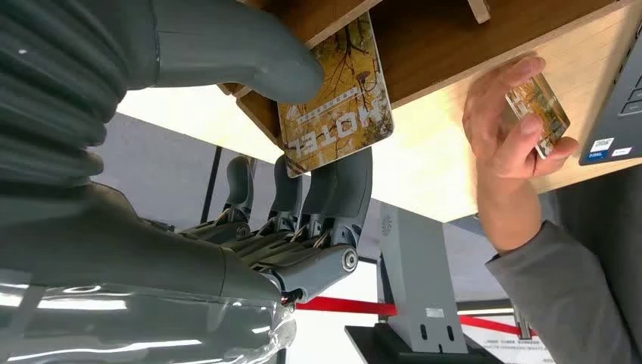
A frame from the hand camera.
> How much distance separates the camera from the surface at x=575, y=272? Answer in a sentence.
Relative to the camera, the surface at x=575, y=272 sits at a depth of 38.7 cm.
